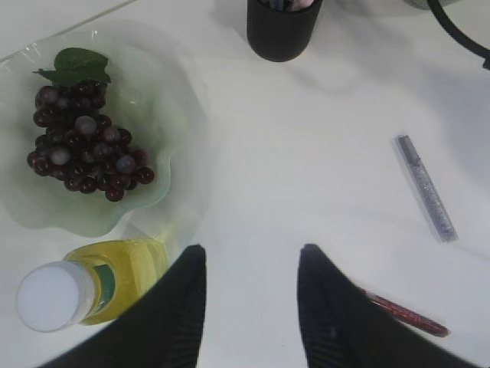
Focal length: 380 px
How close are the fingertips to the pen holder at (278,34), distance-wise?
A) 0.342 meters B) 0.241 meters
A
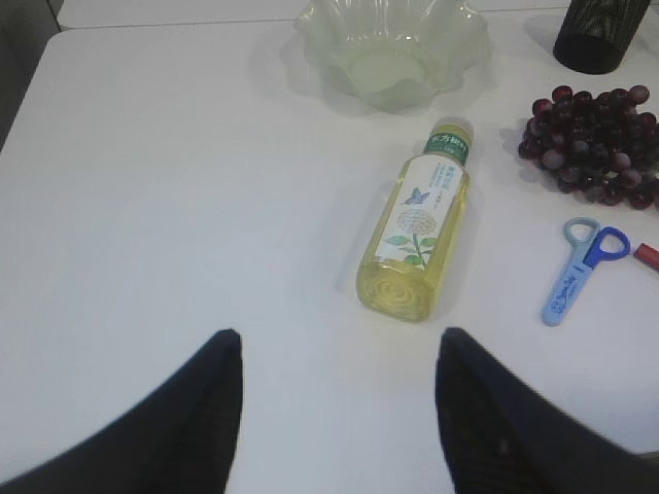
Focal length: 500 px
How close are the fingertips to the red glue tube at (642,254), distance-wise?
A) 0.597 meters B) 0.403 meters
B
